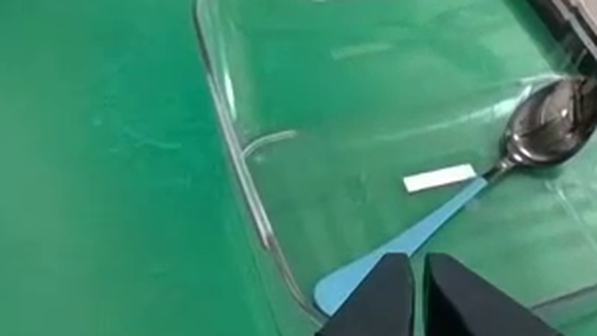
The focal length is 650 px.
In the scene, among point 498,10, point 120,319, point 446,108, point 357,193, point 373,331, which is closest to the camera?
point 373,331

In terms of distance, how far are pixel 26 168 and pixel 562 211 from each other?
276 mm

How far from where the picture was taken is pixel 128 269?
1.001ft

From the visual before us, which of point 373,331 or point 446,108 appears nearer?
point 373,331

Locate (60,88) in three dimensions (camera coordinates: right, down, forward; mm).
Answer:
(-126, -43, 362)

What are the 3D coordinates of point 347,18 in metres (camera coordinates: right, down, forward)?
(0.032, -0.094, 0.410)

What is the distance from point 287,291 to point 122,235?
3.26 inches

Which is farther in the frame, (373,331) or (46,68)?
(46,68)

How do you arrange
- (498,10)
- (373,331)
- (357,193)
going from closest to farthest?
(373,331) → (357,193) → (498,10)

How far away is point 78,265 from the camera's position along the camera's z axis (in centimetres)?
30.5

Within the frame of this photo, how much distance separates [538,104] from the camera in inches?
13.48

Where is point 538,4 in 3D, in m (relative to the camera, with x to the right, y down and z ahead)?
(0.163, -0.111, 0.425)

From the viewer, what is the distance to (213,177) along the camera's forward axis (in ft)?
1.103

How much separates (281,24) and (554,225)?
20.1 cm

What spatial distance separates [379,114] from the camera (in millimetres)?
368

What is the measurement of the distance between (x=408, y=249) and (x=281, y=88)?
0.401 ft

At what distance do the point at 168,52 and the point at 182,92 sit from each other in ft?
0.101

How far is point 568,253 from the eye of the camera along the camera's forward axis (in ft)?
1.059

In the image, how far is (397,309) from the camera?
81 mm

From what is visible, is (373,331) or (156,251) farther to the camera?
(156,251)

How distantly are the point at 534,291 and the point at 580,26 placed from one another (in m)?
0.192

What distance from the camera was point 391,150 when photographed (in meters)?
0.354

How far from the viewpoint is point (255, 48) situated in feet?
1.281
